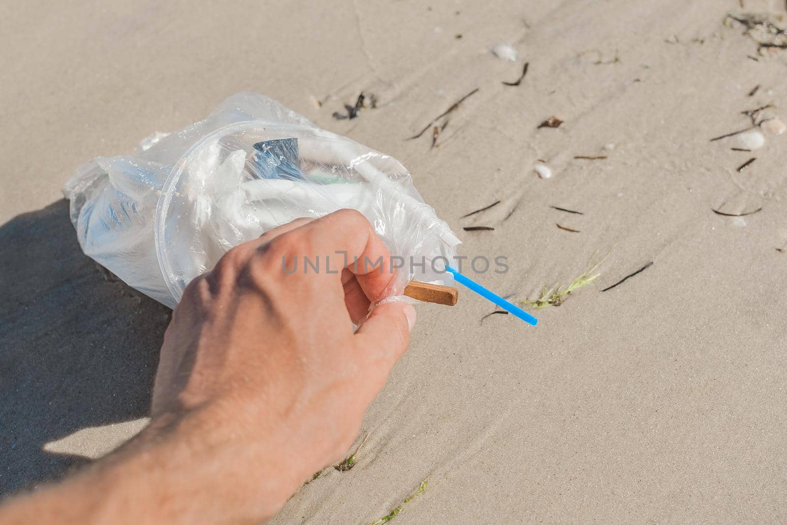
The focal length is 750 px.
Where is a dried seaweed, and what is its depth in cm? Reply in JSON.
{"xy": [564, 293], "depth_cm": 45.7}
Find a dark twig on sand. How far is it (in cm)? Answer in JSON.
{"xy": [444, 113], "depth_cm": 54.3}
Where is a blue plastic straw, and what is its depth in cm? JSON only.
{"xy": [493, 296], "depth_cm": 41.1}
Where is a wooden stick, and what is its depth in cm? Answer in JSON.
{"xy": [432, 293], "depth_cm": 39.1}
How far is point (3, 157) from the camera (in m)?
0.520
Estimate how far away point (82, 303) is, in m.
0.459
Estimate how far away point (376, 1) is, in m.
0.615
